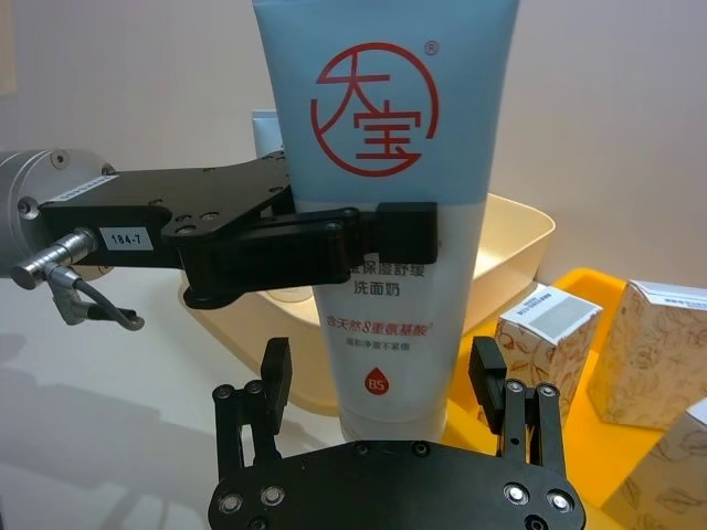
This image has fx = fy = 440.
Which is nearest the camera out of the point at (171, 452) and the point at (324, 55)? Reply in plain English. The point at (324, 55) is nearer the lens.
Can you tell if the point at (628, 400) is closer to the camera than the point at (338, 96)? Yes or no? No
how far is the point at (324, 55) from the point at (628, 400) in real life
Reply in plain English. About 12.3 inches, straight-line.
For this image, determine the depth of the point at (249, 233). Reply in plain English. That's 4.9 inches.
